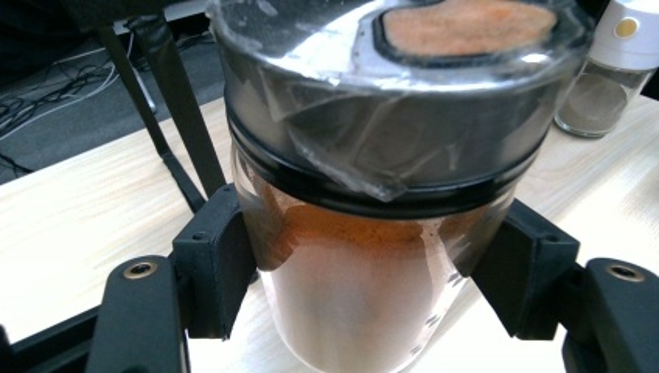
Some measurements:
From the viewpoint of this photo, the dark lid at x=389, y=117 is 0.048 metres away.
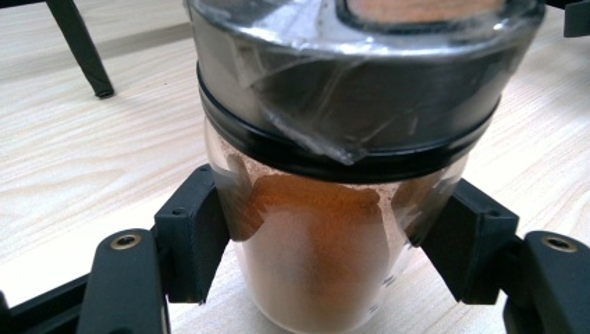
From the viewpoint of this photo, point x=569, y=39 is 0.329 metres away.
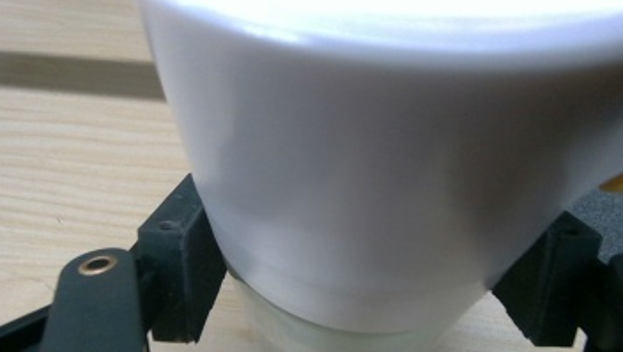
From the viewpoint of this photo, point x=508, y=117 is 0.039 metres away.
